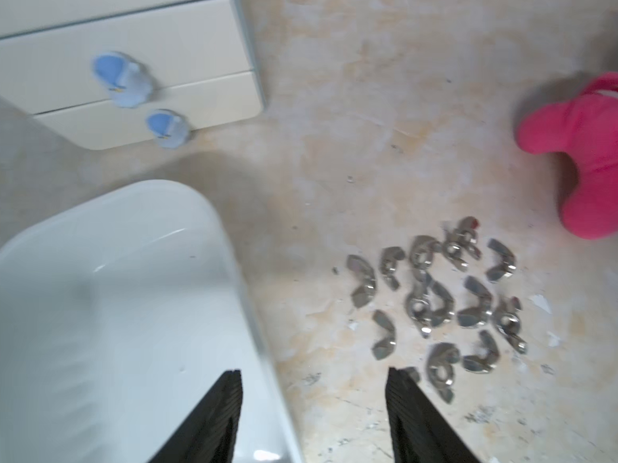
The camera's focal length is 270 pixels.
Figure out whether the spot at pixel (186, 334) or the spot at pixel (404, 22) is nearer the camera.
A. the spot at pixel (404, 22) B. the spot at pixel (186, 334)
B
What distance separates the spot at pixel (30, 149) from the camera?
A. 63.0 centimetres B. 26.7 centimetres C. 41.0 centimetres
B
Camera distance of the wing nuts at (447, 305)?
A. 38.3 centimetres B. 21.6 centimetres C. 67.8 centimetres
B
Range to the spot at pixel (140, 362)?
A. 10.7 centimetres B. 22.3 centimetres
B
